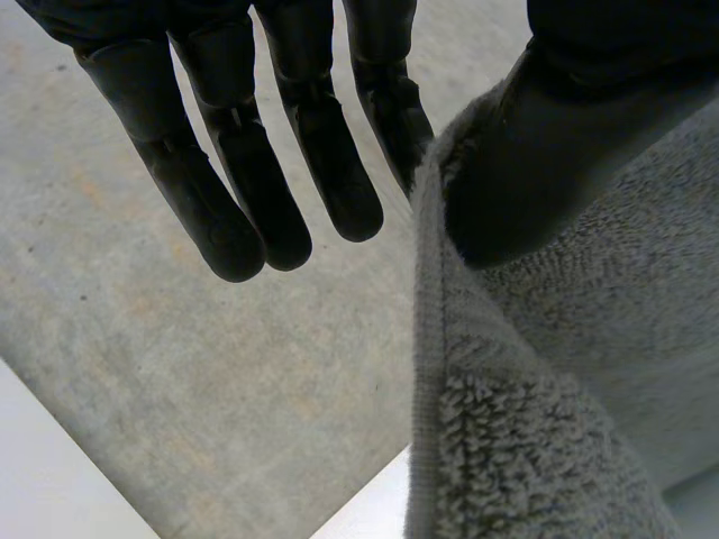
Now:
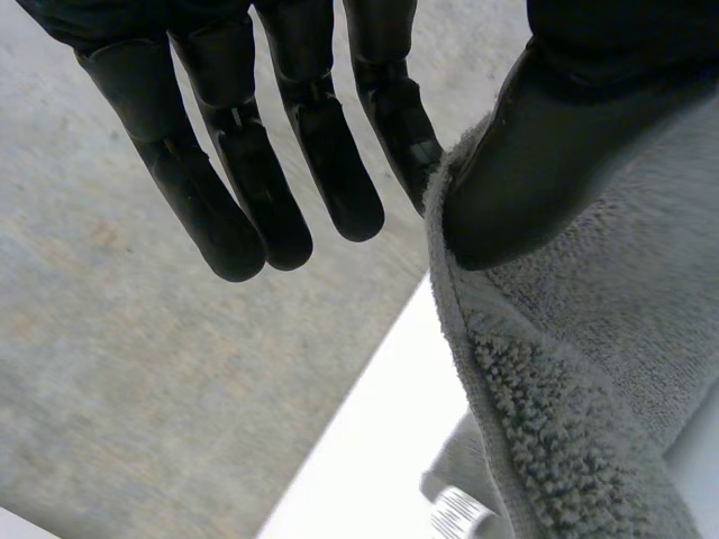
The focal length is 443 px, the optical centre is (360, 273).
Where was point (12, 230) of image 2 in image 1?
[155, 225]
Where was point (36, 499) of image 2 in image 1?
[118, 461]
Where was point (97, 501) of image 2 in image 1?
[163, 479]
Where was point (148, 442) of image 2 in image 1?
[217, 440]
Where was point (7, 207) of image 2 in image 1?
[155, 203]
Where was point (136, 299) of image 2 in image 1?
[238, 307]
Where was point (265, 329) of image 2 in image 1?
[344, 363]
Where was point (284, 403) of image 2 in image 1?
[345, 438]
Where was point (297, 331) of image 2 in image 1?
[373, 372]
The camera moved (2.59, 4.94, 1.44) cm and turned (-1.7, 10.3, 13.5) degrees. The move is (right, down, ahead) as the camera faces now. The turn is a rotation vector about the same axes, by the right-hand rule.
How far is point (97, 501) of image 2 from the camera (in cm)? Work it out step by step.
In image 1: (163, 479)
Lens distortion: small
Corrected for the turn = (163, 479) rotated by (1.7, -10.3, -13.5) degrees = (122, 534)
Disparity in y = 534 - 501 = 33 px
Pixels from centre = 534 - 273 = 261 px
Depth = (focal length * move down - pixels from centre * move ahead) / disparity = (443 * 4.94 - 261 * 1.44) / 33 = (2188.42 - 375.84) / 33 = 1812.58 / 33 = 54.9 cm
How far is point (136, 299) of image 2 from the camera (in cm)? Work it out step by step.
In image 1: (238, 307)
Lens distortion: small
Corrected for the turn = (238, 307) rotated by (1.7, -10.3, -13.5) degrees = (159, 335)
Disparity in y = 335 - 299 = 36 px
Pixels from centre = 335 - 273 = 62 px
Depth = (focal length * move down - pixels from centre * move ahead) / disparity = (443 * 4.94 - 62 * 1.44) / 36 = (2188.42 - 89.28) / 36 = 2099.14 / 36 = 58.3 cm
